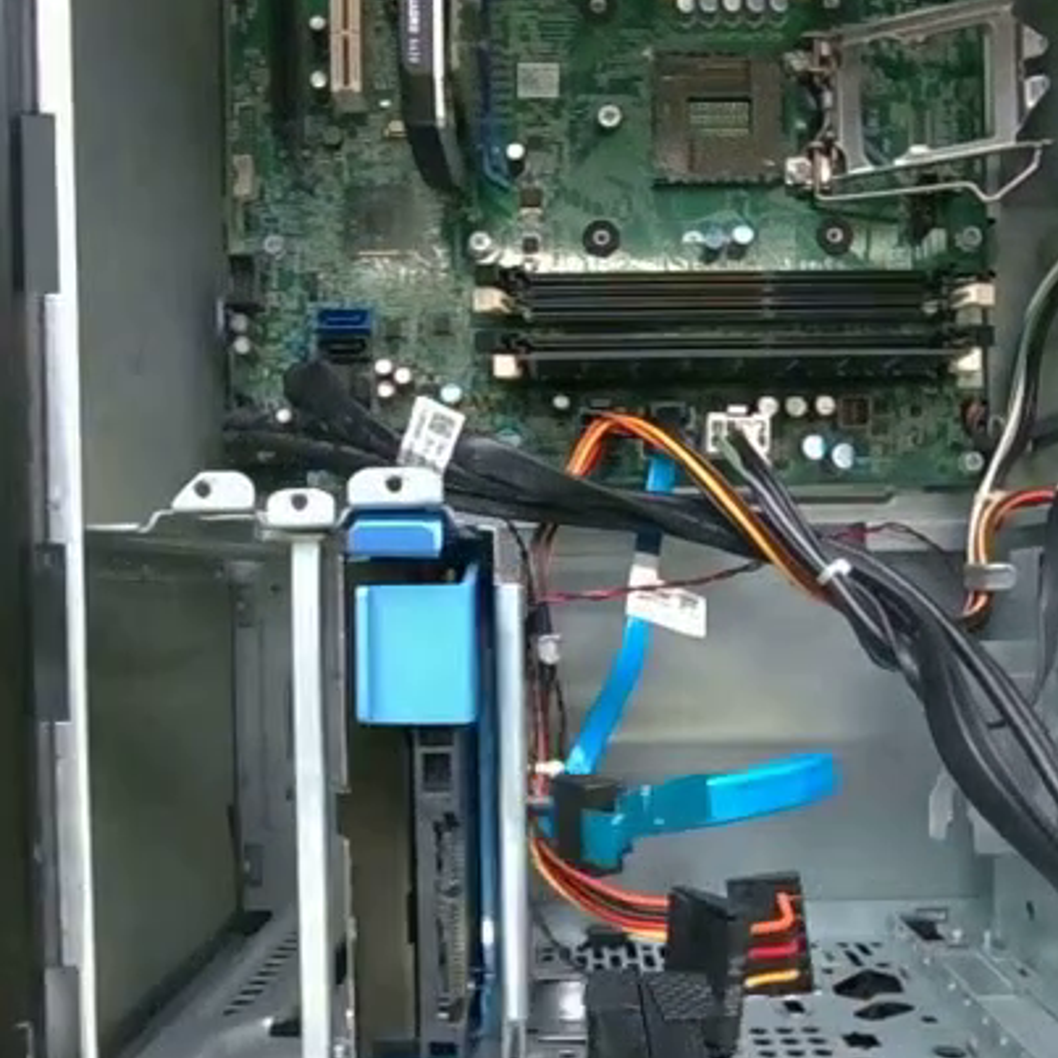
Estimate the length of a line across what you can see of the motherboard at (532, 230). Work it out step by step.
Physical size ≈ 24.3 cm
Edges: (227, 228), (989, 234)
Apparent size = √((989 - 227)² + (234 - 228)²) = 762 px
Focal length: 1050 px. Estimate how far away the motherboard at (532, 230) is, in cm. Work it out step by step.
Distance = focal length · physical size / apparent size = 1050 · 24.3 / 762 = 33.5 cm
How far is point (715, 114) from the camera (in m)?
0.33
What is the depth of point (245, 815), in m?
0.35
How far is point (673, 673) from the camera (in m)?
0.35
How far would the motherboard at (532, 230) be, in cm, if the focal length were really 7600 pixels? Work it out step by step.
Distance = focal length · physical size / apparent size = 7600 · 24.3 / 762 = 242.4 cm
